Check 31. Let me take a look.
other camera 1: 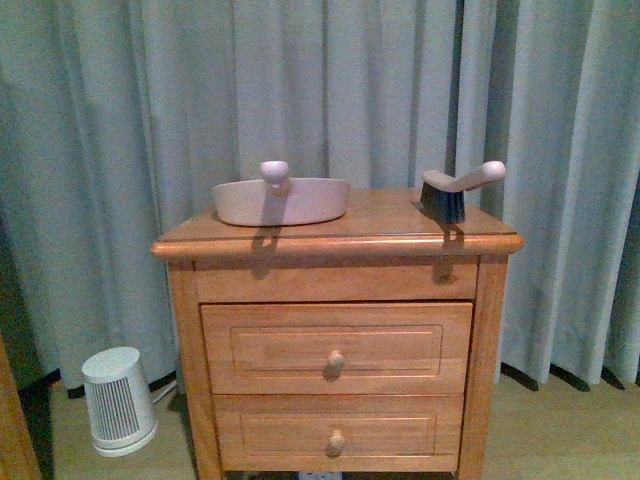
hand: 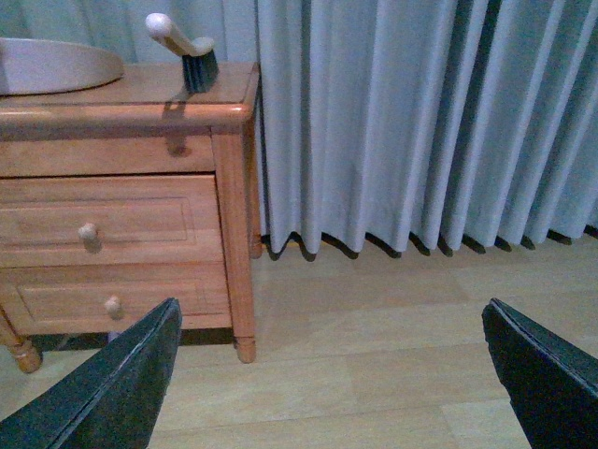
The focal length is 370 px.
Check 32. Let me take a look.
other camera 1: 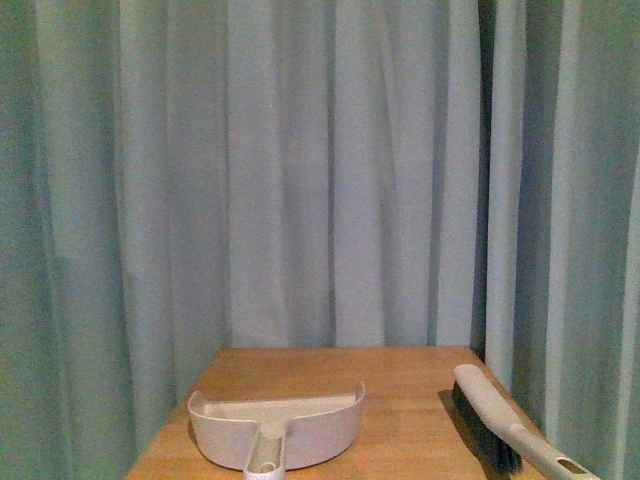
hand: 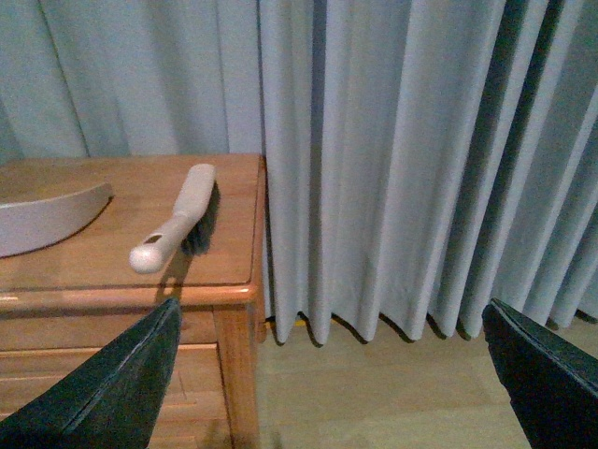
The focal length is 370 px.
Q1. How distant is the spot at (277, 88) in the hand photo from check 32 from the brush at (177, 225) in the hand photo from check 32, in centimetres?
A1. 37.8 centimetres.

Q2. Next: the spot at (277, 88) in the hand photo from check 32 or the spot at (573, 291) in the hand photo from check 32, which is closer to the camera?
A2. The spot at (277, 88) in the hand photo from check 32.

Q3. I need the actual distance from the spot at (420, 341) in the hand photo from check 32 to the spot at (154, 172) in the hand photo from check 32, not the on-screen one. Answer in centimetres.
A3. 80.3 centimetres.

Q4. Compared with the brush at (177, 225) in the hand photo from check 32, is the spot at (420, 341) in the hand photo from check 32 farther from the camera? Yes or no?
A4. Yes.

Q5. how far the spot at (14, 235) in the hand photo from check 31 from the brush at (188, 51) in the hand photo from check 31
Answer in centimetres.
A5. 36.9 centimetres.

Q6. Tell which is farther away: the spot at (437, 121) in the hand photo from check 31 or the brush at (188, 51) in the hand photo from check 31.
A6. The spot at (437, 121) in the hand photo from check 31.

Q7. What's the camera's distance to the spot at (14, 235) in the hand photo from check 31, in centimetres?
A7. 54.2 centimetres.

